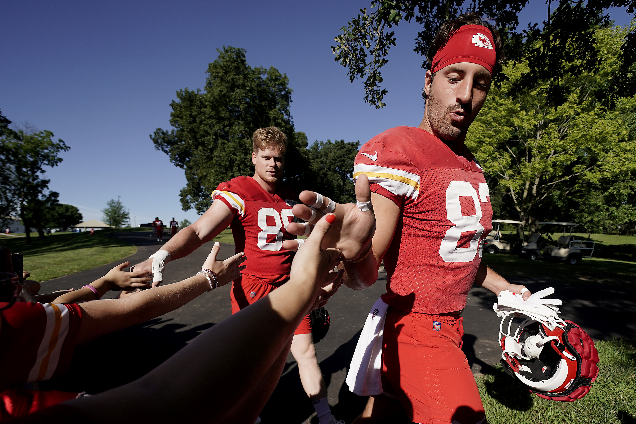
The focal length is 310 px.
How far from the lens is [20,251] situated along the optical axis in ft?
53.5

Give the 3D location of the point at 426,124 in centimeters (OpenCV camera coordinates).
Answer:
(69, -56, 199)

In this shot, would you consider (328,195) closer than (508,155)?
No

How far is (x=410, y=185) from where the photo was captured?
1.58 m

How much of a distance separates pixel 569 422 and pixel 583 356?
166 centimetres

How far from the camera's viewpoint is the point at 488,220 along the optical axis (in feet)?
6.07

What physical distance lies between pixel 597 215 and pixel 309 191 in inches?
1163

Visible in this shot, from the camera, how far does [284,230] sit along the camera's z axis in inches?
122

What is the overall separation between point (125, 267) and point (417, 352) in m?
2.18

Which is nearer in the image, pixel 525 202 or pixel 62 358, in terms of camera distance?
pixel 62 358

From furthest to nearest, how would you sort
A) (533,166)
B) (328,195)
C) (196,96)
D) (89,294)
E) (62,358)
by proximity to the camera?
(328,195)
(196,96)
(533,166)
(89,294)
(62,358)

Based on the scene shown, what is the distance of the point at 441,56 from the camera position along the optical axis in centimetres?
194

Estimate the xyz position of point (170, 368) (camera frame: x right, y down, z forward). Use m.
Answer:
(-0.32, 0.34, 0.68)

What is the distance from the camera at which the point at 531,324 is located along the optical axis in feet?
7.01

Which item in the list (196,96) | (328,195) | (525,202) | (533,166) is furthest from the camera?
(328,195)

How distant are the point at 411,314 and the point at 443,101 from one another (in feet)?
4.11

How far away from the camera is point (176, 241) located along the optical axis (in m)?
2.26

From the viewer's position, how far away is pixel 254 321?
0.79 m

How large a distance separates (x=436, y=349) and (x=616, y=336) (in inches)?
199

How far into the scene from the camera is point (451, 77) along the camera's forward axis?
6.04ft

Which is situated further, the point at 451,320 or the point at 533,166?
the point at 533,166

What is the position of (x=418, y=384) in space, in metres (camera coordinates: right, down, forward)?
(0.54, 0.92, 1.66)

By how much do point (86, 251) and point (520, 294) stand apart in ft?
58.8
